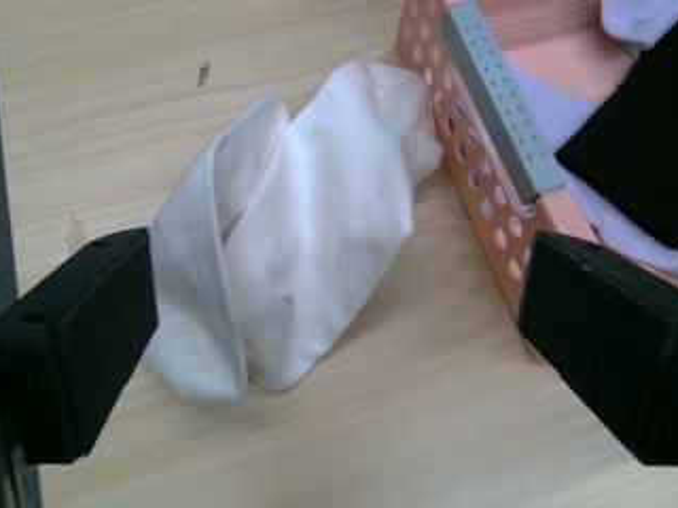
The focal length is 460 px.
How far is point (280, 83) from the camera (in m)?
0.255
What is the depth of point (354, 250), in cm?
19.4
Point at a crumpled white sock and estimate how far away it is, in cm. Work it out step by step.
Pixel: (301, 244)
Edge pixels: (169, 386), (396, 69)
Size in pixels = √((396 − 169)² + (386 − 69)²) = 390 px
Physical size ≈ 17.7 cm
Depth = focal length × physical size / size in pixels = 460 × 17.7 / 390 = 20.9 cm
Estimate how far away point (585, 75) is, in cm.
25.8
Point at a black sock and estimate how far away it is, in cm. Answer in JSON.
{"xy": [674, 149], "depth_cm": 22.9}
